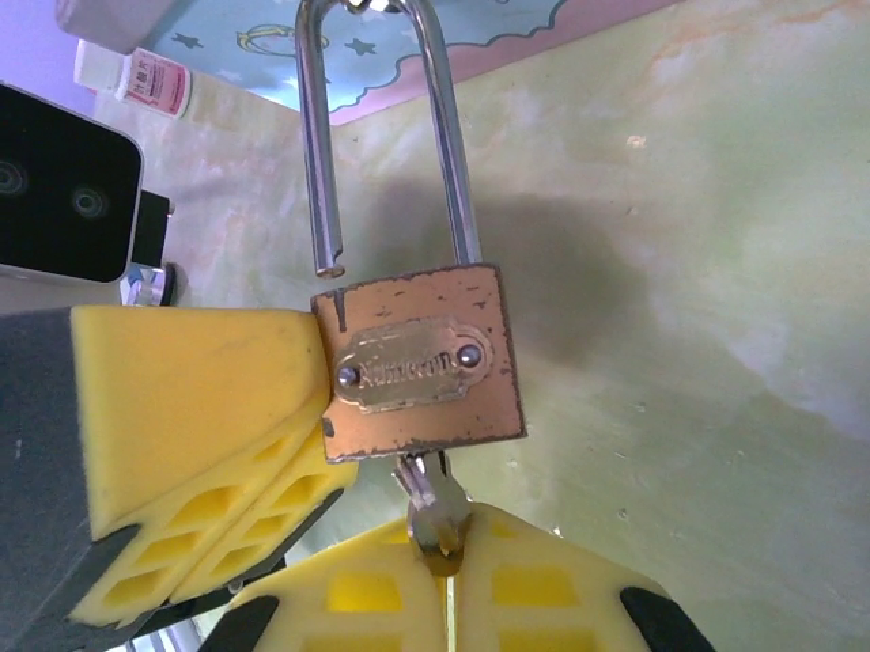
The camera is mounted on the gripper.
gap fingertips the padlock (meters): 0.040
